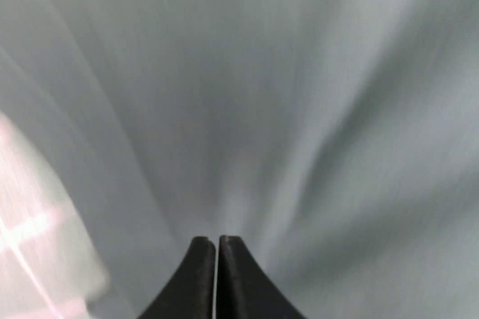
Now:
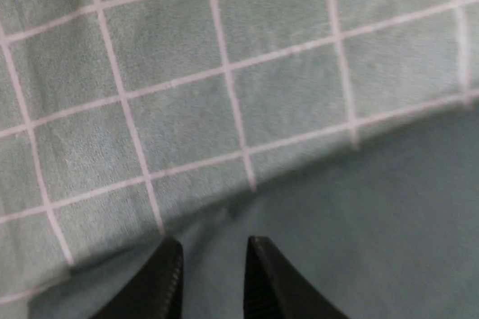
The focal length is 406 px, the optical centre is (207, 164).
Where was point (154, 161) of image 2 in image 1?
out of view
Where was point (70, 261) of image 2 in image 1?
out of view
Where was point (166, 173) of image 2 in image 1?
out of view
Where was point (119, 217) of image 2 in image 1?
out of view
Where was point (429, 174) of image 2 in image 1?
out of view
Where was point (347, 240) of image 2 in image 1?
out of view
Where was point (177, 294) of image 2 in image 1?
on the gripper
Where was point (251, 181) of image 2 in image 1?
out of view
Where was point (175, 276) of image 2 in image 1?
on the gripper
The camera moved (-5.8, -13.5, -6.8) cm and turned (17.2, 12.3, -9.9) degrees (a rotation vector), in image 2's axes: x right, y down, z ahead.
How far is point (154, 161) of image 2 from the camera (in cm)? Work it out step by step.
Match in image 1: out of view, so can't triangulate
Estimated depth ≈ 18.9 cm
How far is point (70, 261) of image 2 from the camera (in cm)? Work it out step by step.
Match in image 1: out of view, so can't triangulate
Estimated depth ≈ 20.0 cm
